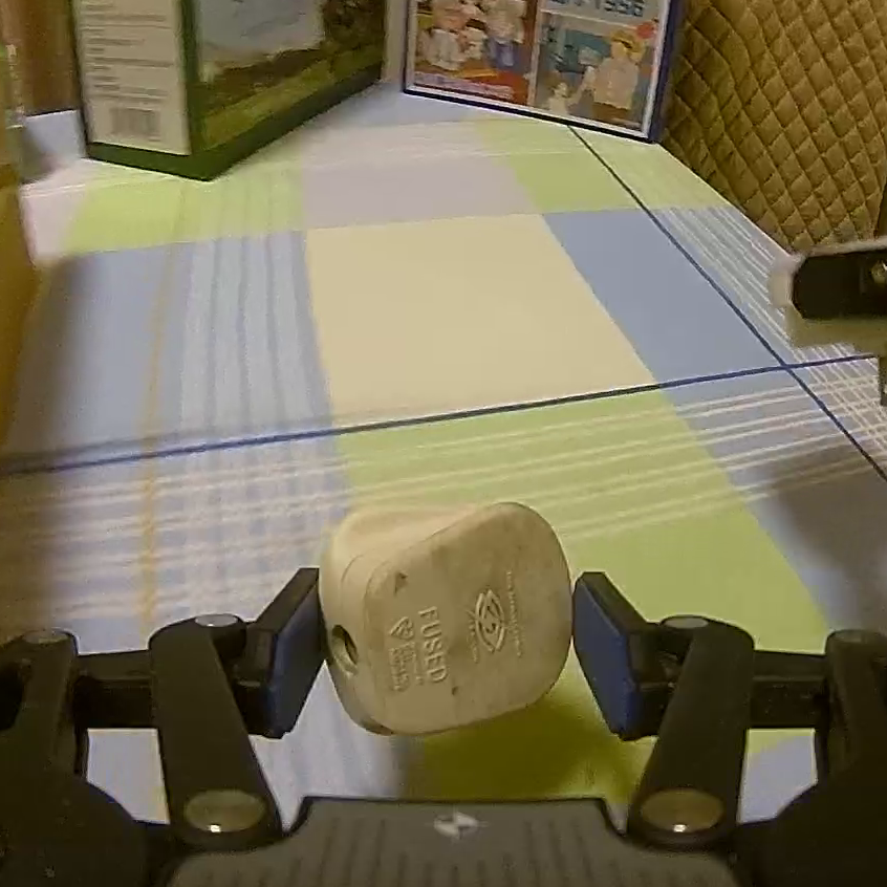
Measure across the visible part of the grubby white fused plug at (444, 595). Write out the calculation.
True size ≈ 4.1 cm
Endpoints: (442, 507), (449, 730)
Size in pixels = √((449 − 442)² + (730 − 507)²) = 223 px
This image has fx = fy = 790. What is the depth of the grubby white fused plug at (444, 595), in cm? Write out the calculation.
Depth = focal length × true size / size in pixels = 790 × 4.1 / 223 = 14.5 cm
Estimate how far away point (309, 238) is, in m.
0.437
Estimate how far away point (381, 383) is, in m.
0.338
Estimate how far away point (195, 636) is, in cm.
9.8
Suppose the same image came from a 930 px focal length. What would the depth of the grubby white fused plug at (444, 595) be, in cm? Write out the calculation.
Depth = focal length × true size / size in pixels = 930 × 4.1 / 223 = 17.1 cm
